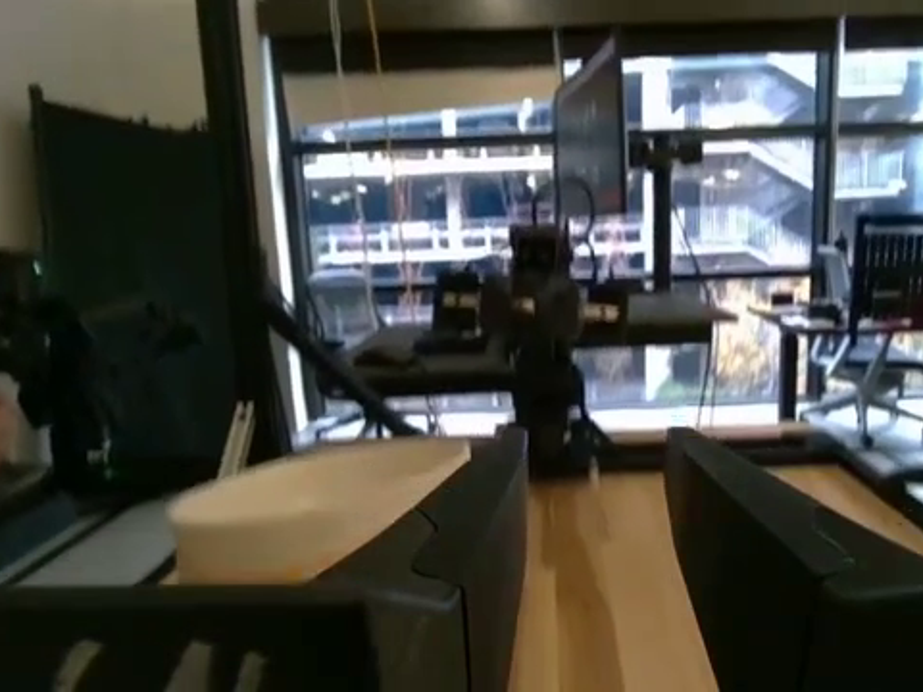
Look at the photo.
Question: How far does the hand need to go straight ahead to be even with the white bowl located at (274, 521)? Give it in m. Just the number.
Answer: 0.117

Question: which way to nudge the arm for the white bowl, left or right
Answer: left

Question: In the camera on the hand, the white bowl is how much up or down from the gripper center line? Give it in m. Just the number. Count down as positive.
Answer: +0.101

